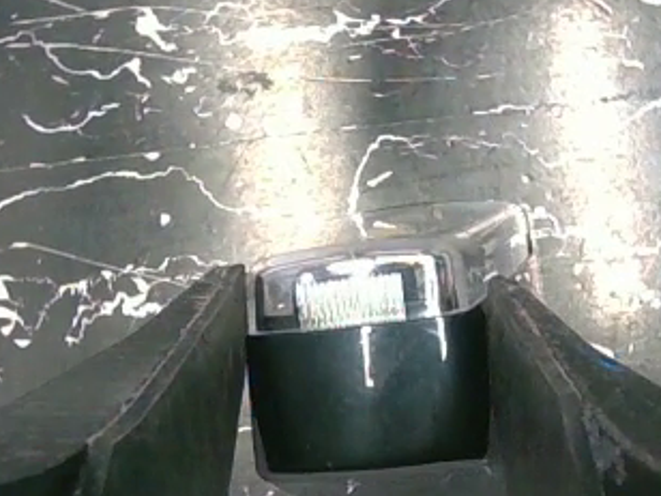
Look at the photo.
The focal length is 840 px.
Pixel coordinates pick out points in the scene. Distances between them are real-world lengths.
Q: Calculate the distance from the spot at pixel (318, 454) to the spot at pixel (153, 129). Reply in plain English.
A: The segment joining the spot at pixel (318, 454) and the spot at pixel (153, 129) has a length of 9.2 in.
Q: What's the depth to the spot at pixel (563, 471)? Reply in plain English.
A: The camera is separated from the spot at pixel (563, 471) by 3.1 in.
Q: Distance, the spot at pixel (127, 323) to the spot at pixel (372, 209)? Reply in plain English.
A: From the spot at pixel (127, 323) to the spot at pixel (372, 209) it is 4.3 in.
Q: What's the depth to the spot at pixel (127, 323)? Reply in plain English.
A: In this image, the depth of the spot at pixel (127, 323) is roughly 13.6 in.
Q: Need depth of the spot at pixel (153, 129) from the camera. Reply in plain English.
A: Judging by eye, the spot at pixel (153, 129) is 13.8 in from the camera.
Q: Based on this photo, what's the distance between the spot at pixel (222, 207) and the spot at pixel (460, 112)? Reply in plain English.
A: A string stretched from the spot at pixel (222, 207) to the spot at pixel (460, 112) would measure 4.1 in.
